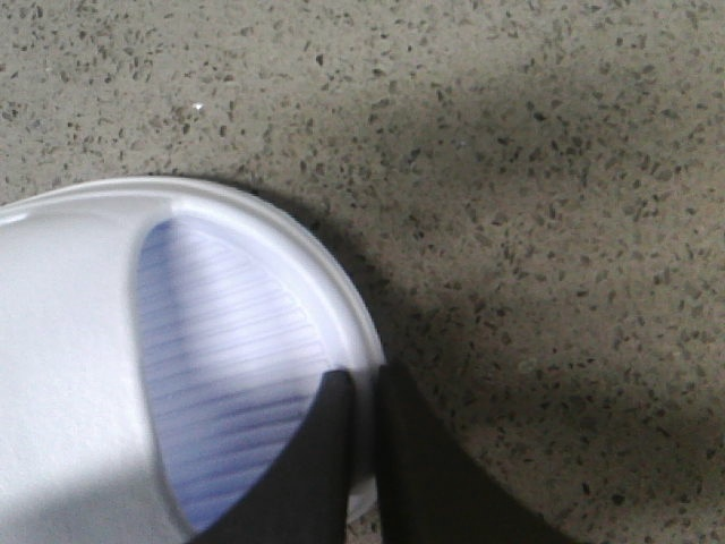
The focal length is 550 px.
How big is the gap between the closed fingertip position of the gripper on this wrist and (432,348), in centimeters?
3.4

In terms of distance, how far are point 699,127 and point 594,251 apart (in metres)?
0.042

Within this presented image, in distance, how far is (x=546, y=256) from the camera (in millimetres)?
145

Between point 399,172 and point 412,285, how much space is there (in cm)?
3.1

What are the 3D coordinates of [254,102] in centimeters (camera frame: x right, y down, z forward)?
(-3.2, -4.4, 15.6)

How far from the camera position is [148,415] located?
0.127 metres

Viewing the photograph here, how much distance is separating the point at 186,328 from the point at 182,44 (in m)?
0.082

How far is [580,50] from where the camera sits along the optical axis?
15.0cm

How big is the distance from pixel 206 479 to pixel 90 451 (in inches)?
1.06

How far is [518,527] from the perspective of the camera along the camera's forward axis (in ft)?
0.203

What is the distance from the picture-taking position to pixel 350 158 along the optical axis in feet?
0.499

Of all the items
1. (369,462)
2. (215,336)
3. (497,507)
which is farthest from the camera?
(215,336)

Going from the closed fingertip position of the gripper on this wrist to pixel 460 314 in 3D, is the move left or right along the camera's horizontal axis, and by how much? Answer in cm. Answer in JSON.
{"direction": "right", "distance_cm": 2.4}

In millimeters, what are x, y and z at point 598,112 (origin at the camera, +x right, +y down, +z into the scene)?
(61, -39, 147)

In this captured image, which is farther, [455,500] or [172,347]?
[172,347]

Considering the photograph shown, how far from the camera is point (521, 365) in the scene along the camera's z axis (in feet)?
0.469

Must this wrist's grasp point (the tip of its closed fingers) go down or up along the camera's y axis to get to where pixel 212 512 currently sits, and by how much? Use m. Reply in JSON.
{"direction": "down", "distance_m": 0.026}

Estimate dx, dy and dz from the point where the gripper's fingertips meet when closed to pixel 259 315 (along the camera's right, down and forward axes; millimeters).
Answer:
(-27, -18, 17)

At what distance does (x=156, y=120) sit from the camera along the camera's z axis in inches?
6.21

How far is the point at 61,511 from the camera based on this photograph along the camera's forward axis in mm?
127

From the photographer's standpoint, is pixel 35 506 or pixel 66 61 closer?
pixel 35 506

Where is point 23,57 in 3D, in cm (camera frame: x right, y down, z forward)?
(-10.1, -5.9, 16.3)

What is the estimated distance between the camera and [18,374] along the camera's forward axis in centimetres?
13.4

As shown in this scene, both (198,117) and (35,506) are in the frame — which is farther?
(198,117)

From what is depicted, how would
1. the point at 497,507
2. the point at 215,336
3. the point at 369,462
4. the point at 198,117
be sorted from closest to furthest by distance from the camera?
the point at 497,507
the point at 369,462
the point at 215,336
the point at 198,117

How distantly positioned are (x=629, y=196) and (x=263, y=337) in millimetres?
100

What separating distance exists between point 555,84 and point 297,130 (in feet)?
0.232
